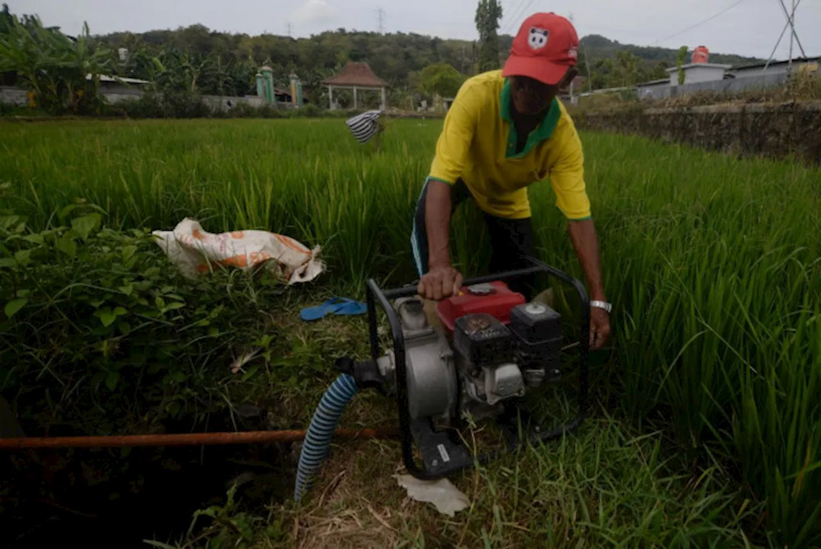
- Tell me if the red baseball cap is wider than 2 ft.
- no
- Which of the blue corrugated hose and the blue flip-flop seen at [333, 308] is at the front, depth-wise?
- the blue corrugated hose
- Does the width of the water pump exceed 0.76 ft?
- yes
